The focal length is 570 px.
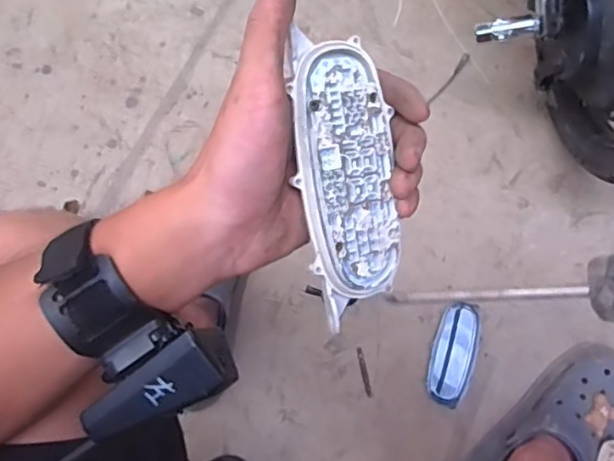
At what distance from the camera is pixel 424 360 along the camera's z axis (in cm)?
75.9

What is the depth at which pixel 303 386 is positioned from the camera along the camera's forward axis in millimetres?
760

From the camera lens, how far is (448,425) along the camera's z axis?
74.8 centimetres

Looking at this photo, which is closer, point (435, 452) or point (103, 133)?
point (435, 452)

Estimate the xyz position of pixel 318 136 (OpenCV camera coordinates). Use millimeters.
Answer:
(6, -46, 272)

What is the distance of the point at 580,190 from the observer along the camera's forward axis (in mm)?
797

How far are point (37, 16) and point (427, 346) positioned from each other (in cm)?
73.2

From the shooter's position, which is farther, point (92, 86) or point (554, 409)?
point (92, 86)

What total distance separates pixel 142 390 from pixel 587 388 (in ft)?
1.999

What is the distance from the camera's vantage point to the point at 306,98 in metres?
0.270

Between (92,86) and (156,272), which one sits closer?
(156,272)

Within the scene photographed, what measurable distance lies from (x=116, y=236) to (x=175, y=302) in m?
0.042

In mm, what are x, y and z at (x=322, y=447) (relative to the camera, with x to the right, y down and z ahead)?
(21, 268, 750)

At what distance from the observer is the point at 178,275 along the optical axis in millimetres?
272

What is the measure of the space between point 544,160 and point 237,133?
0.679 meters

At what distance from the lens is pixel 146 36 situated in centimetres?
84.3

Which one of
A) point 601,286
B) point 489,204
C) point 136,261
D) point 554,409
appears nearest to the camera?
point 601,286

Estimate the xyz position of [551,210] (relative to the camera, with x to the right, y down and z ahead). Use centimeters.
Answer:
(34.5, -3.0, 79.6)

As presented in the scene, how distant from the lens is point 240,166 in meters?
0.250

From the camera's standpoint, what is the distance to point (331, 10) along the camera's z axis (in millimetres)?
837

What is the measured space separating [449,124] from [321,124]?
22.89 inches

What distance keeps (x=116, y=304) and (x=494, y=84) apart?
0.712 metres

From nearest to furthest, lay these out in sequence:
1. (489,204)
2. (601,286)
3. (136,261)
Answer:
(601,286)
(136,261)
(489,204)
